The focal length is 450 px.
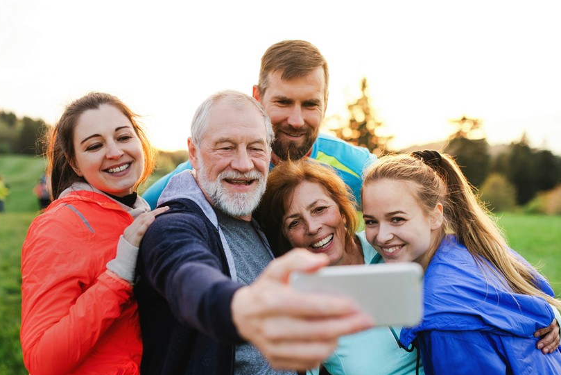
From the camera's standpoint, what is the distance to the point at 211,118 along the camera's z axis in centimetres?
277

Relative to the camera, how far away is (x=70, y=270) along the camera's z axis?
88.0 inches

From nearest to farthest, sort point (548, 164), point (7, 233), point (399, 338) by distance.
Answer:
point (399, 338) → point (7, 233) → point (548, 164)

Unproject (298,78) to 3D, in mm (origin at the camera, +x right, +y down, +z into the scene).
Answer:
(165, -1012, 4259)

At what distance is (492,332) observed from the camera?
7.97 feet

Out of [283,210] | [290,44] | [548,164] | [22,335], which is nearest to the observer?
[22,335]

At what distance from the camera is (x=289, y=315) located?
106cm

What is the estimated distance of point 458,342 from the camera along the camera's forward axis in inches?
92.3

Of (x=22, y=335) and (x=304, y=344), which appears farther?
(x=22, y=335)

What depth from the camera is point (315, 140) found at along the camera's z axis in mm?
4409

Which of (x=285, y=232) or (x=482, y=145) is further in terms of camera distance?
(x=482, y=145)

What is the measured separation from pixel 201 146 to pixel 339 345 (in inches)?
58.5

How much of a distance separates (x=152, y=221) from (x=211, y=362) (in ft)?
2.44

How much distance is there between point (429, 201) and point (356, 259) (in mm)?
679

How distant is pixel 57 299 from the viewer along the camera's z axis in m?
2.19

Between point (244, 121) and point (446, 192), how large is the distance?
5.11 ft

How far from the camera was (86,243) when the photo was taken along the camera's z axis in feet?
7.72

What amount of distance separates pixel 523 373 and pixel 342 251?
1.31 m

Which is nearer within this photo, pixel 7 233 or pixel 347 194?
pixel 347 194

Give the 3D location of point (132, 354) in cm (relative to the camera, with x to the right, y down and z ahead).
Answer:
(-80, 91, 242)

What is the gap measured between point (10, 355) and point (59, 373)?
4.34 m

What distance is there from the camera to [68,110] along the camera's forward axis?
2.80 meters

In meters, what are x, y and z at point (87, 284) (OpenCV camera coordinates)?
(-1.00, 0.50, 2.31)
